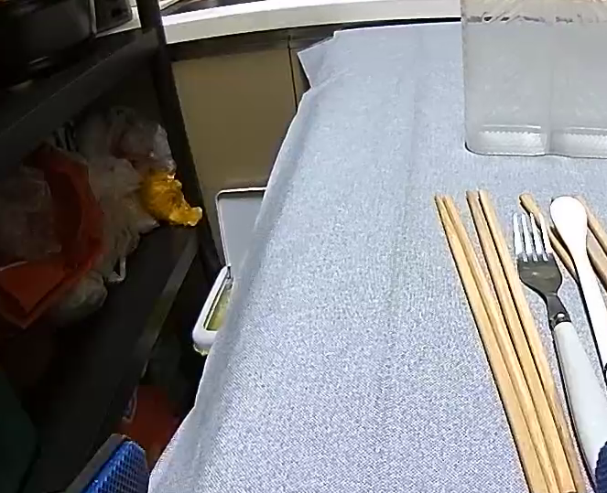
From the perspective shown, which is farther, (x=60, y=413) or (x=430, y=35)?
(x=430, y=35)

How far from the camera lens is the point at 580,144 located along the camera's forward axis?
41.3 centimetres

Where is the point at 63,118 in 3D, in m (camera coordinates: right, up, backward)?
(-0.295, 0.157, -0.633)

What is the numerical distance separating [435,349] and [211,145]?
2.735 ft

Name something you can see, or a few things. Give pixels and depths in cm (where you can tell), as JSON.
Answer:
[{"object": "white-handled fork", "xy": [547, 279], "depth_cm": 29.4}, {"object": "clear two-compartment plastic holder", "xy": [552, 59]}, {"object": "black shelf rack", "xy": [52, 99], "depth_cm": 61.2}, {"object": "grey table mat", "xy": [355, 325], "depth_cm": 28.9}]

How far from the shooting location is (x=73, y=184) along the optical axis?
75.5 centimetres

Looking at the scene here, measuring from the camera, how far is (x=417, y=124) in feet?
1.644

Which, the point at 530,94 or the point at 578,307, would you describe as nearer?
the point at 578,307

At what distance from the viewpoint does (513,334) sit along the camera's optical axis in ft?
0.855

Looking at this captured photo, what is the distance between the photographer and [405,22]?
85.3cm

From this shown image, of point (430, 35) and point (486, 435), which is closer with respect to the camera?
point (486, 435)

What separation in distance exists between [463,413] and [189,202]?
0.886 m

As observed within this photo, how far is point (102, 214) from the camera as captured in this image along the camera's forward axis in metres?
0.916

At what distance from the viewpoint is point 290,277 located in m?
0.332

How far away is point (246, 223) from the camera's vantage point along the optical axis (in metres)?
1.088

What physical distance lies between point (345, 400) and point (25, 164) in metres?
0.662

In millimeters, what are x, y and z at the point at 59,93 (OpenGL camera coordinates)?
(-300, 187, -626)

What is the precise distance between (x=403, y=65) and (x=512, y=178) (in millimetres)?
313
